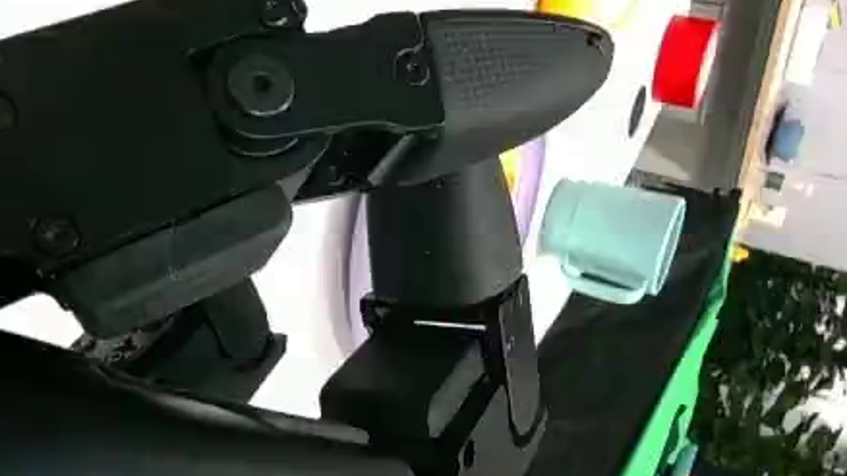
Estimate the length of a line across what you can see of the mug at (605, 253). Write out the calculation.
Physical size ≈ 8.8 cm
Opposite edges: (596, 297), (620, 187)
Size in the image = √((620 - 596)² + (297 - 187)²) = 113 px
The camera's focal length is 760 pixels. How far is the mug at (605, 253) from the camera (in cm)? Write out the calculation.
Depth = focal length × physical size / size in the image = 760 × 8.8 / 113 = 59.2 cm
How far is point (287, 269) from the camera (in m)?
0.289
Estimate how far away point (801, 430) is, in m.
3.988
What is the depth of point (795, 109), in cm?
218.7
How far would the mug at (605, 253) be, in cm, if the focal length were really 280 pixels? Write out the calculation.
Depth = focal length × physical size / size in the image = 280 × 8.8 / 113 = 21.8 cm
